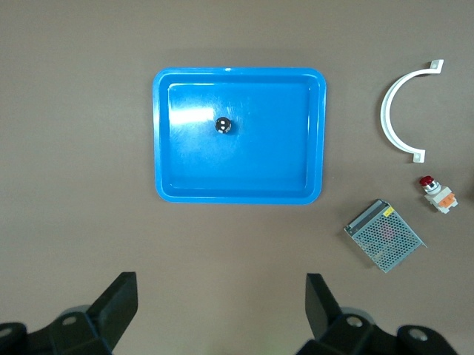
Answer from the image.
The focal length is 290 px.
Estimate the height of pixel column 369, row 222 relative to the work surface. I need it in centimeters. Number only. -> 3.6
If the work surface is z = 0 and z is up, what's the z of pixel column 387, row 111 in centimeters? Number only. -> 2.1
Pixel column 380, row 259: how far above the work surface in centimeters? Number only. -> 3.4
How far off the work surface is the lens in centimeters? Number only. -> 59.8
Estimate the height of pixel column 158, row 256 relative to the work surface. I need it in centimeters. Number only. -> 0.0
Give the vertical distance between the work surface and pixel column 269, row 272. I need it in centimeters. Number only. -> 0.0
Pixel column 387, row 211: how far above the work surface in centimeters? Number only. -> 3.9
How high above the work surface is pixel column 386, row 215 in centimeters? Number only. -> 3.8
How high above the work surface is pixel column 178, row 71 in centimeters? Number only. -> 2.7
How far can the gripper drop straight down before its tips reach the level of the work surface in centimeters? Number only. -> 44.6
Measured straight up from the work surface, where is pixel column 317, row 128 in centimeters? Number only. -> 2.3
